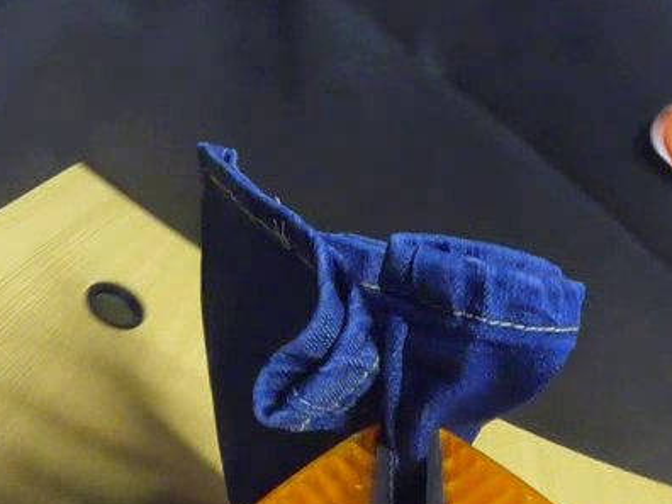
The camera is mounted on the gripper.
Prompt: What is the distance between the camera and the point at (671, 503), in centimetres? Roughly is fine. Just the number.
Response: 64

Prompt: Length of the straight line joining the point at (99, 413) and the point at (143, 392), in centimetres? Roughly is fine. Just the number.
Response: 5

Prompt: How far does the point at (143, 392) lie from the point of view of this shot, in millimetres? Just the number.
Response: 404

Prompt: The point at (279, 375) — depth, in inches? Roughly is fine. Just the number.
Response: 5

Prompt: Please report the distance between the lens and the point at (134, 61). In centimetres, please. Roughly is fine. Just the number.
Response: 47

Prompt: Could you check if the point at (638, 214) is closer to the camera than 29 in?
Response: yes

